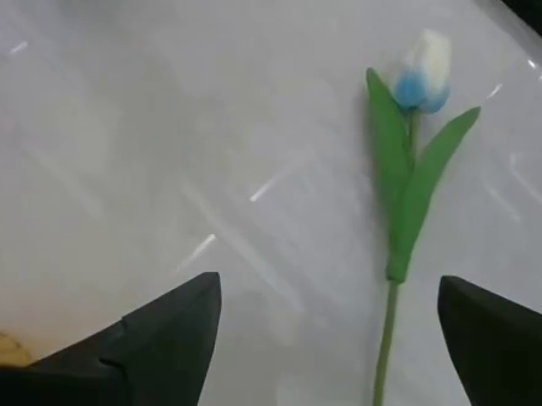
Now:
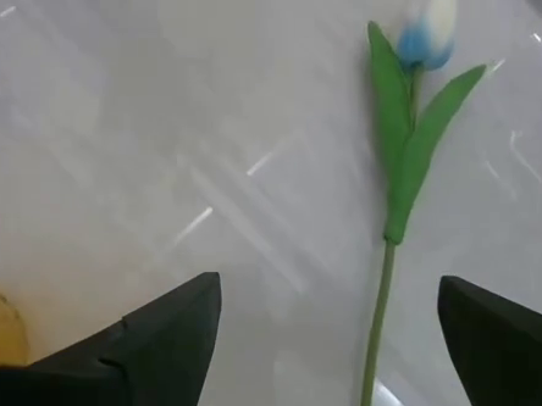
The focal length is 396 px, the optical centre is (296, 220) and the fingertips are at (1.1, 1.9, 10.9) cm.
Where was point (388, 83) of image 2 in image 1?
[387, 127]
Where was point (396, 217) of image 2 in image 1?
[398, 259]
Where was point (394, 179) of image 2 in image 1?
[395, 221]
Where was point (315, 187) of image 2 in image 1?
[317, 221]
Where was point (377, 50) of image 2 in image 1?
[376, 95]
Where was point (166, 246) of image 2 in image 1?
[171, 273]
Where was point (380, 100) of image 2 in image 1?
[379, 142]
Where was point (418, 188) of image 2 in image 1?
[418, 230]
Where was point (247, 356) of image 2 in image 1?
[250, 381]
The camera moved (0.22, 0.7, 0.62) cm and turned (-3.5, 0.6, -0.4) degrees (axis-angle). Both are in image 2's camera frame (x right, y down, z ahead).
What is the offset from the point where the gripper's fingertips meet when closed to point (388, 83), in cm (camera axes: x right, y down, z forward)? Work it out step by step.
Same point in image 1: (387, 127)
Lens distortion: small
Without the rotation = (387, 127) rotated by (3.5, -0.6, 0.4) degrees = (385, 102)
Disparity in y = 102 − 83 = 19 px
Pixels from centre = 102 − 220 = -118 px
Depth = (focal length × move down − pixels from centre × move ahead) ÷ disparity = (396 × 0.7 − (-118) × 0.62) ÷ 19 = (277.2 − (-73.16)) ÷ 19 = 350.36 ÷ 19 = 18.4 cm
Right of the camera = (x − centre x) × depth ÷ focal length = (388 − 296) × 18.4 ÷ 396 = 4.3 cm
Down from the camera = (y − centre y) × depth ÷ focal length = (83 − 220) × 18.4 ÷ 396 = -6.4 cm
From the fingertips = (right, down, depth) − fingertips = (4.3, -6.4, 18.4) − (1.1, 1.9, 10.9) = (3.2, -8.3, 7.5) cm
If I closed now, would that point be between the fingertips? no
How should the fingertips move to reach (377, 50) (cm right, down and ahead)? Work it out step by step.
Same point in image 1: (376, 95)
Lens distortion: small
Without the rotation = (376, 95) rotated by (3.5, -0.6, 0.4) degrees = (374, 69)
Disparity in y = 69 − 50 = 19 px
Pixels from centre = 69 − 220 = -151 px
Depth = (focal length × move down − pixels from centre × move ahead) ÷ disparity = (396 × 0.7 − (-151) × 0.62) ÷ 19 = (277.2 − (-93.62)) ÷ 19 = 370.82 ÷ 19 = 19.5 cm
Right of the camera = (x − centre x) × depth ÷ focal length = (377 − 296) × 19.5 ÷ 396 = 4.0 cm
Down from the camera = (y − centre y) × depth ÷ focal length = (50 − 220) × 19.5 ÷ 396 = -8.4 cm
From the fingertips = (right, down, depth) − fingertips = (4.0, -8.4, 19.5) − (1.1, 1.9, 10.9) = (2.9, -10.3, 8.6) cm
If I closed now, would that point be between the fingertips? no
